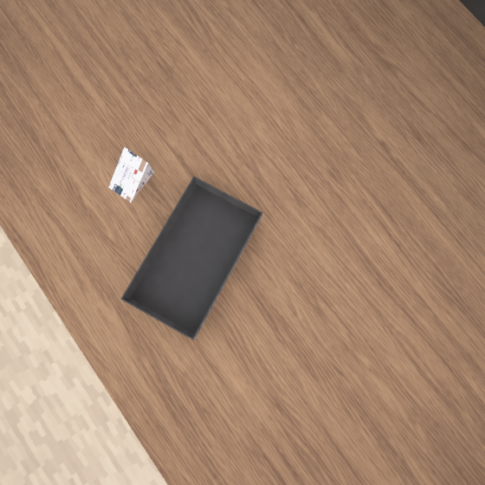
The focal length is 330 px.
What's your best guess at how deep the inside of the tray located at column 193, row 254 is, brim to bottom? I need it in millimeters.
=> 37 millimeters.
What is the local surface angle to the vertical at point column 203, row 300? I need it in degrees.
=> 90°.
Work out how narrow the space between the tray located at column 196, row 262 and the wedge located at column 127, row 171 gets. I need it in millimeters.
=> 78 millimeters.
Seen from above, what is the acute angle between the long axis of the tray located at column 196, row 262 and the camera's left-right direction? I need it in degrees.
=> 62°.
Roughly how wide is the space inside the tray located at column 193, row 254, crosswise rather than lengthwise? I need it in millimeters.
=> 129 millimeters.
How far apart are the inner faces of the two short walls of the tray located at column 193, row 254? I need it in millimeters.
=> 231 millimeters.
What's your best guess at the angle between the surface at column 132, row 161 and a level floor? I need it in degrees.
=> 31°.
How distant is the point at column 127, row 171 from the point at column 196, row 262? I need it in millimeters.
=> 200 millimeters.
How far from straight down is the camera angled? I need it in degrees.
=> 9°.
